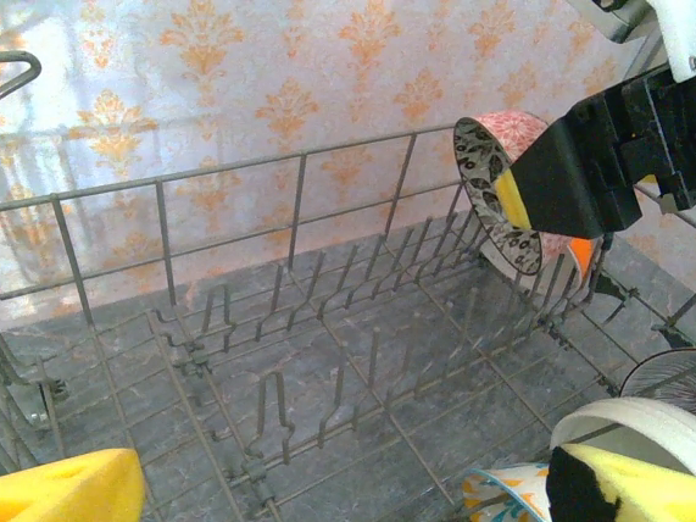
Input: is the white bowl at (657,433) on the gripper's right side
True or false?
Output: True
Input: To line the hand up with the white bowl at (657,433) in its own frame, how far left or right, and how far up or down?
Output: Right 17.3 cm; down 11.1 cm
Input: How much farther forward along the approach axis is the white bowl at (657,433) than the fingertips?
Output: About 13.5 cm
